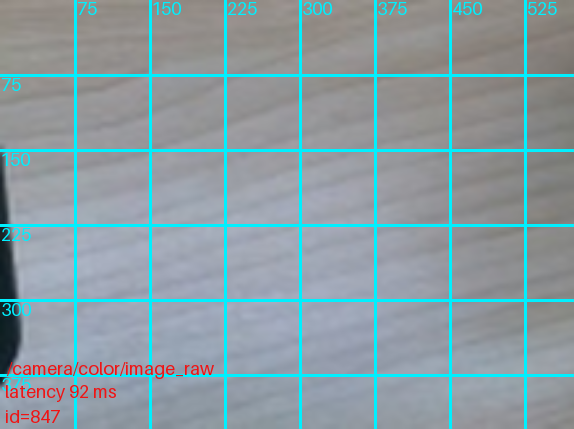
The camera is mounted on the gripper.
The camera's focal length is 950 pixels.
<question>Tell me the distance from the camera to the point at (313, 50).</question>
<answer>8.2 in.</answer>
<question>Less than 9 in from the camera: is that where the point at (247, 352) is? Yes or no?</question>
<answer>Yes.</answer>
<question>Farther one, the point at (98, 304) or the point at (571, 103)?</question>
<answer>The point at (571, 103).</answer>
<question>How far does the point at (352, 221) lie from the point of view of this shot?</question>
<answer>7.4 in.</answer>
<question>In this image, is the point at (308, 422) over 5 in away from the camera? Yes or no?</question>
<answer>Yes.</answer>
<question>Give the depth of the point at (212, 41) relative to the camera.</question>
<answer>8.2 in.</answer>
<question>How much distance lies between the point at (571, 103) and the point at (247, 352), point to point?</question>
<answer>3.7 in.</answer>
